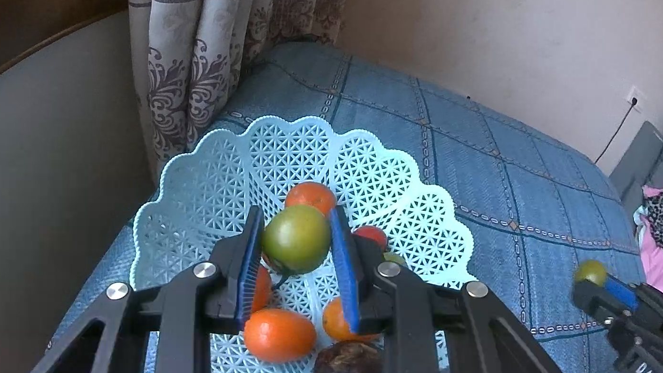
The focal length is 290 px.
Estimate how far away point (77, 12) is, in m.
0.179
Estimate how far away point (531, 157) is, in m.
0.378
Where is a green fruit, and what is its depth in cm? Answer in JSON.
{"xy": [296, 241], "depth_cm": 10.2}
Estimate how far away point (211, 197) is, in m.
0.201
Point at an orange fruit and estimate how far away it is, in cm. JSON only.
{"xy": [277, 336], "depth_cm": 13.1}
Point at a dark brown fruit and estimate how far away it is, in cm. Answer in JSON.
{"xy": [349, 368], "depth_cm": 11.7}
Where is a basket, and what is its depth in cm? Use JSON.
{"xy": [209, 187], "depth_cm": 20.1}
